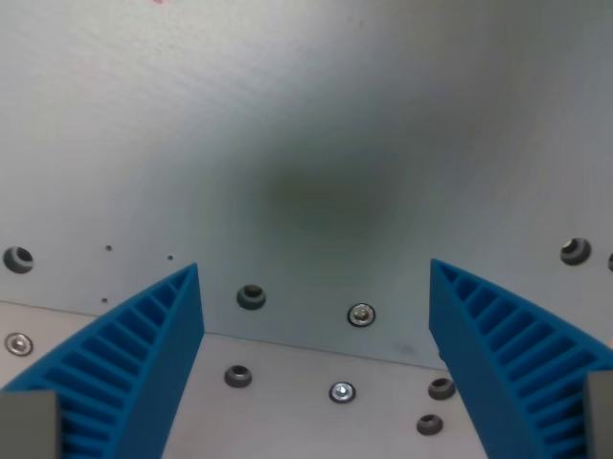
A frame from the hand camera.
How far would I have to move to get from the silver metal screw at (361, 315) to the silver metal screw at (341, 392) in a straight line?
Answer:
5.9 centimetres.
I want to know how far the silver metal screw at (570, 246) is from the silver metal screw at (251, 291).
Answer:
19.3 centimetres.
